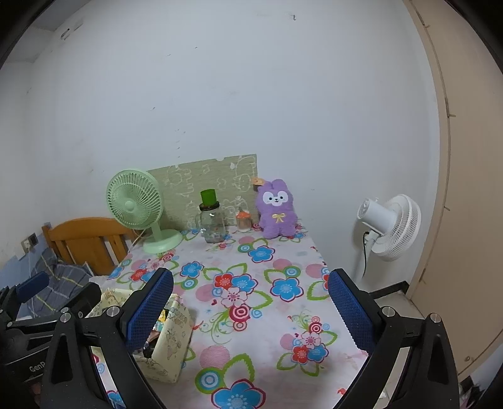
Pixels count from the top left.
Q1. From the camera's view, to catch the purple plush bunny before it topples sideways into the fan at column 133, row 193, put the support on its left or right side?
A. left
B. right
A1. A.

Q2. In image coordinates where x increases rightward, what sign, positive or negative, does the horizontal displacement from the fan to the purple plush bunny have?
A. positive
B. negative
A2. A.

